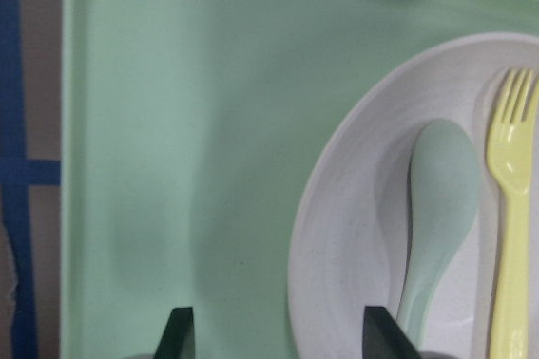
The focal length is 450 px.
- In the wrist image, what vertical offset does the plate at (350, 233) have from the end effector's pointing axis? A rough figure will do.
- 29 mm up
- In the wrist image, what vertical offset does the fork have from the end effector's pointing axis? A rough figure will do.
- 75 mm up
- Q: lateral offset of the plate from the end effector's fingertips. A rough figure will do.
- 32 mm right
- Give the horizontal offset in the image from the fingertips to the fork. A rough figure will do.
- 105 mm right
